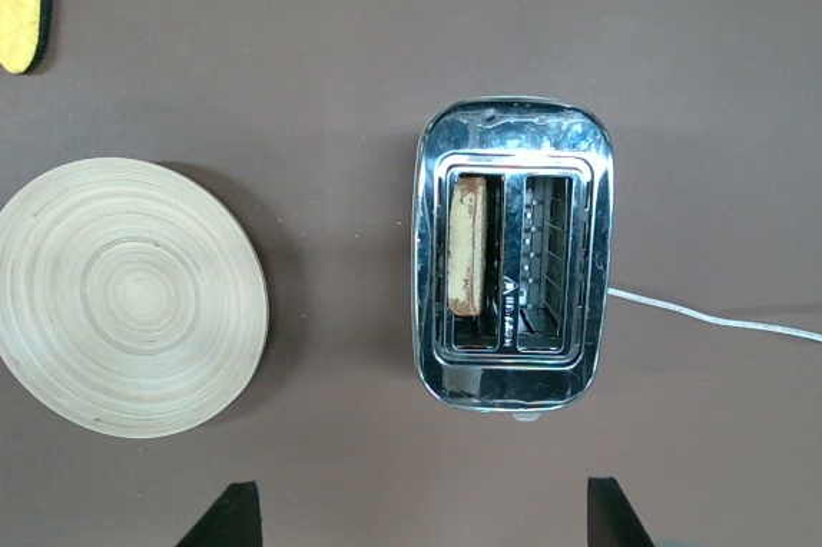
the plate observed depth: 0.608 meters
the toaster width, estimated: 0.154 meters
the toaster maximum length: 0.248 meters
